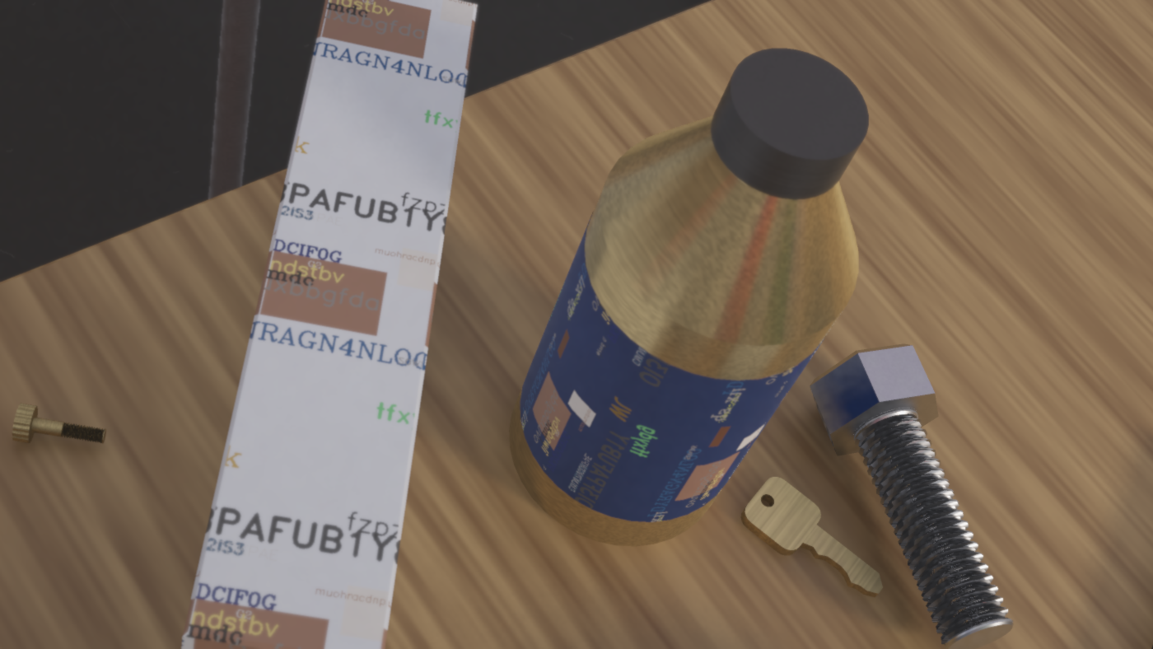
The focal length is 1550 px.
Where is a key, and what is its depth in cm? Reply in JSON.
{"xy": [803, 531], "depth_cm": 42.9}
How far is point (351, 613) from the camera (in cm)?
29.4
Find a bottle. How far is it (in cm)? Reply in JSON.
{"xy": [693, 304], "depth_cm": 33.3}
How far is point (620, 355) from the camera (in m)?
0.353
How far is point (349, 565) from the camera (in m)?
0.299
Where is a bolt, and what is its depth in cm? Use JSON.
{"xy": [49, 427], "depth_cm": 39.0}
